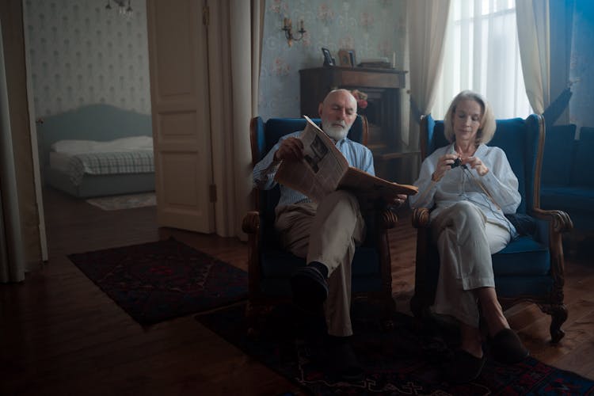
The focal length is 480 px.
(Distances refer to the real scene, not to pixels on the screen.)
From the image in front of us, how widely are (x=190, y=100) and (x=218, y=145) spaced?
1.49ft

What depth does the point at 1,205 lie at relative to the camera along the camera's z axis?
8.95 feet

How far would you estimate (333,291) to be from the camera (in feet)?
5.93

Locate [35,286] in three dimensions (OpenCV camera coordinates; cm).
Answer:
(-152, 51, 277)

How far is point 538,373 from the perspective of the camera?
5.68 ft

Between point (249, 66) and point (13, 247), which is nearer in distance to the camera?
point (13, 247)

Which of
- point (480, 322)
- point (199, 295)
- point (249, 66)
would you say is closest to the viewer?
point (480, 322)

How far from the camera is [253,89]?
3805mm

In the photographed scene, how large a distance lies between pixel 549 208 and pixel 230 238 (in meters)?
2.43

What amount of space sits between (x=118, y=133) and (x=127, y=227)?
399cm

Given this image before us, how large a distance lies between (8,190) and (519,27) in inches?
161

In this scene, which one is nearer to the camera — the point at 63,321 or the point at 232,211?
the point at 63,321

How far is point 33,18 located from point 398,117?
553 cm

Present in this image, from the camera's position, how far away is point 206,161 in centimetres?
394

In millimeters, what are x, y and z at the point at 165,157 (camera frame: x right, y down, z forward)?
(-1174, -363, 4246)

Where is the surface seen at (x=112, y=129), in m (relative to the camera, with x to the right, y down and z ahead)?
(-3.01, -1.12, 7.79)

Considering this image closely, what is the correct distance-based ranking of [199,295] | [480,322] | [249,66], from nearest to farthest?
[480,322]
[199,295]
[249,66]

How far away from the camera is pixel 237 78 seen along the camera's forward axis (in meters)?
3.72

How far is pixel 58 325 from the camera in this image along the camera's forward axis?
2.22 metres

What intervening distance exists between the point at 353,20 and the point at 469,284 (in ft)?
12.8

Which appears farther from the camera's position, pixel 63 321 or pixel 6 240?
pixel 6 240

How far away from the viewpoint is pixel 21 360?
1.89 meters

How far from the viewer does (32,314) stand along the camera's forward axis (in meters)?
2.35
